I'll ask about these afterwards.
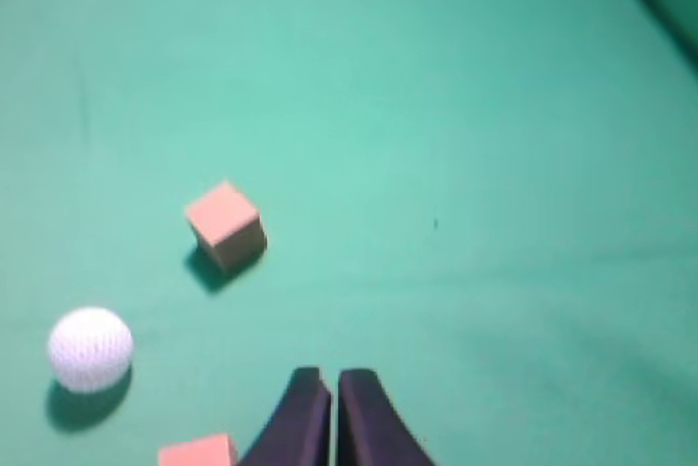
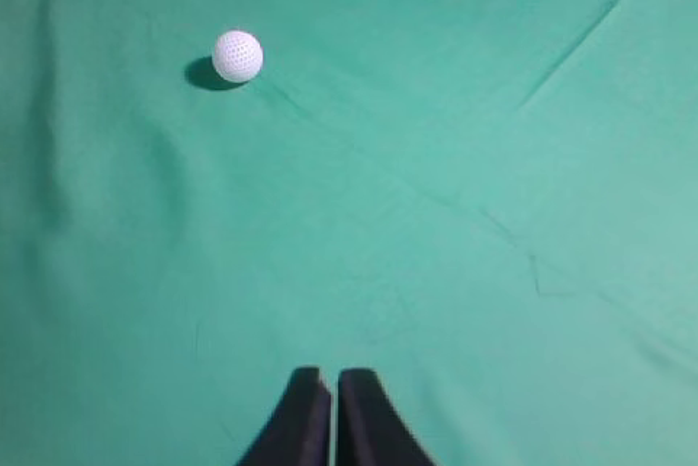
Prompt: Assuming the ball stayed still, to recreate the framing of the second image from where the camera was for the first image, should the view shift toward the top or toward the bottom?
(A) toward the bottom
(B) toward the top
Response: A

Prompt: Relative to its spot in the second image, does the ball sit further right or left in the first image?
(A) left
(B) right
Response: A

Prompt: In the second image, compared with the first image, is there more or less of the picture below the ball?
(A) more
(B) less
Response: A

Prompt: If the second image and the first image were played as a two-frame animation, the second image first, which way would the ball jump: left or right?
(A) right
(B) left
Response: B

